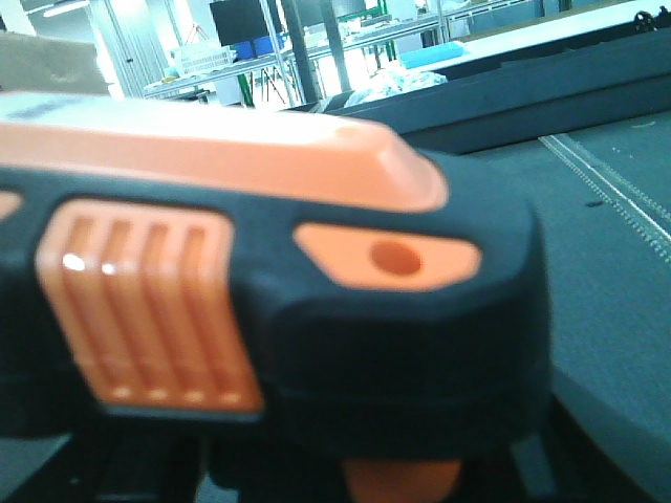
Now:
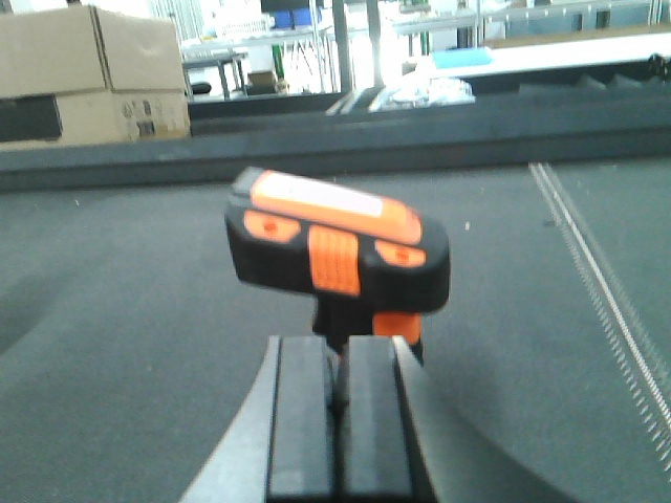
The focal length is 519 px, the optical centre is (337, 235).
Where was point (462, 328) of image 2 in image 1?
hidden
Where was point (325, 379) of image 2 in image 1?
moved
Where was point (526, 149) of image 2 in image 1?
[532, 119]
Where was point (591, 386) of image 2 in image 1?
out of view
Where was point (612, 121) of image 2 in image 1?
[637, 66]
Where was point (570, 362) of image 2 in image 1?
out of view
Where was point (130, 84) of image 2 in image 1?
hidden
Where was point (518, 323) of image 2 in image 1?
[603, 367]
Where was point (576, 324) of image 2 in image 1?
out of view
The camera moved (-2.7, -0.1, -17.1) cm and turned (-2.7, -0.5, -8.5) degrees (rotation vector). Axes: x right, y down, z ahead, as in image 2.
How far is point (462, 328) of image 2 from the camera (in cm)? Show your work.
In image 1: hidden, so can't triangulate
Depth ≈ 43.4 cm
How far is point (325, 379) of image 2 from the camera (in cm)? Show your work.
In image 1: it moved, so can't triangulate
Depth ≈ 10.1 cm
